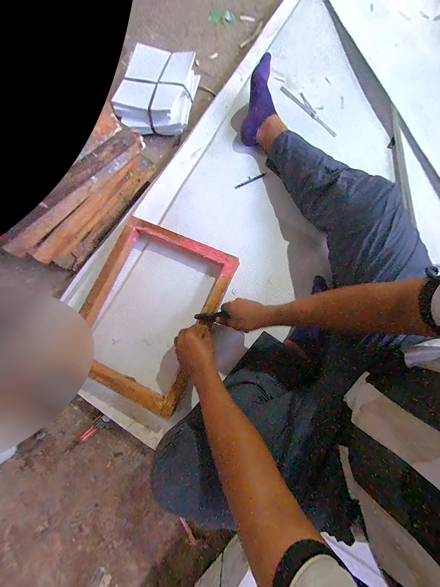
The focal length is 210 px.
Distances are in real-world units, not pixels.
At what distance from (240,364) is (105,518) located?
58.1cm

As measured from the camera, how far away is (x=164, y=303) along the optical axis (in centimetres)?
62.6

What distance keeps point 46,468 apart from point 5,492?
117 millimetres

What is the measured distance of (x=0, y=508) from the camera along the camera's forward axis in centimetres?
56.2

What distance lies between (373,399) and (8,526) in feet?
3.120

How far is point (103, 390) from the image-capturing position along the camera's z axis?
1.845 ft

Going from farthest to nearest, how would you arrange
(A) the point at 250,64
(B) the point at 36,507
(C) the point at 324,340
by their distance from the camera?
1. (A) the point at 250,64
2. (B) the point at 36,507
3. (C) the point at 324,340

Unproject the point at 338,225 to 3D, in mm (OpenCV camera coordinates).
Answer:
(284, -163, 495)

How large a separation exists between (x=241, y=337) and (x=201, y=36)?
50.52 inches

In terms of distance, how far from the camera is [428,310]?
0.278 m

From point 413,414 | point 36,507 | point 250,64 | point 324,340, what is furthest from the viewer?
point 250,64

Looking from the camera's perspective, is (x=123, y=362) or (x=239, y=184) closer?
(x=123, y=362)

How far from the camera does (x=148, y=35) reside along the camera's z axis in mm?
925

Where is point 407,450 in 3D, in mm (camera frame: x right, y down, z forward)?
(233, 194, 255)

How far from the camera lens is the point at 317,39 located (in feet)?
2.247

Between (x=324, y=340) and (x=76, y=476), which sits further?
(x=76, y=476)

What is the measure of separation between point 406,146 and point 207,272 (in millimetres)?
677

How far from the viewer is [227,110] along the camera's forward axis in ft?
2.294

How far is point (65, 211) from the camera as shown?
1.913 feet

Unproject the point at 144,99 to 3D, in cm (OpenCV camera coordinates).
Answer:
(-26.3, -67.5, 71.6)

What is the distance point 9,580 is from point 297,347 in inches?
36.60

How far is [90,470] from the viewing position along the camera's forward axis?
56.0 centimetres
